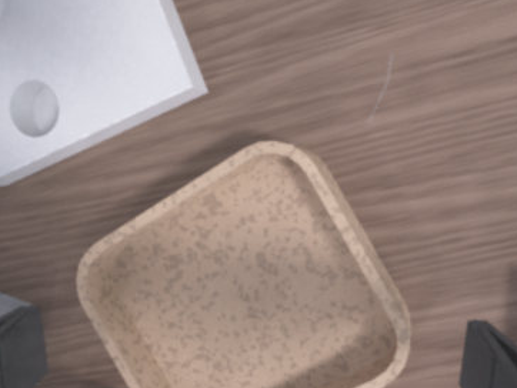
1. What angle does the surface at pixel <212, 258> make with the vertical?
Around 90°
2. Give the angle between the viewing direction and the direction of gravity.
Around 17°
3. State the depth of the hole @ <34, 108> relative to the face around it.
Around 0.4 inches
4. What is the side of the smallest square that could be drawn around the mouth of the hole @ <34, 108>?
Around 0.7 inches
